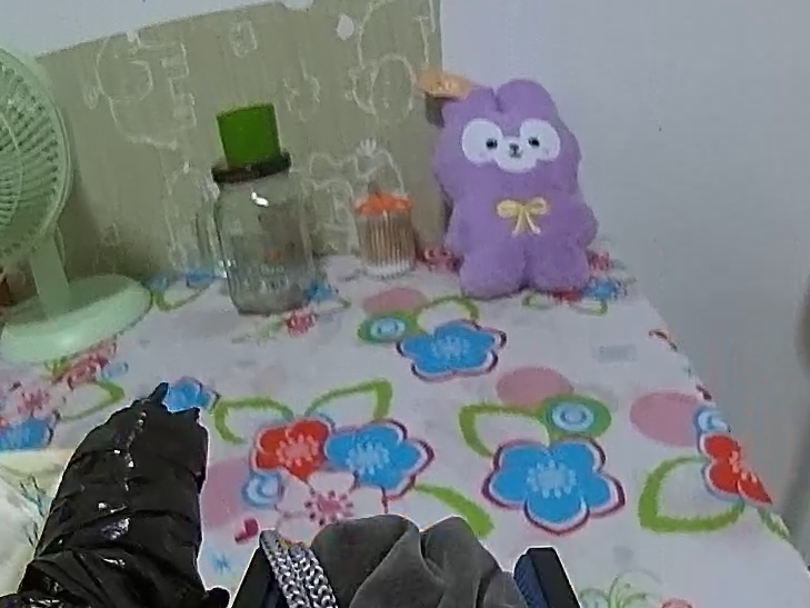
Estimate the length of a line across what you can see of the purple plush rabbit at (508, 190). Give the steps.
Real span ≈ 11.8 cm
Opposite edges: (451, 199), (577, 180)
Span in the image = √((577 - 451)² + (199 - 180)²) = 127 px
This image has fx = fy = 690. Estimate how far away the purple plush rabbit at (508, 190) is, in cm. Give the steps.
Depth = focal length · real span / span in the image = 690 · 11.8 / 127 = 64.1 cm
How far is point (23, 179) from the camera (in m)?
0.486
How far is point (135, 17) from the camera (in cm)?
60.0
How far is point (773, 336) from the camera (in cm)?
79.1
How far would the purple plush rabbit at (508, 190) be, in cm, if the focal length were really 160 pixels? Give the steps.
Depth = focal length · real span / span in the image = 160 · 11.8 / 127 = 14.9 cm
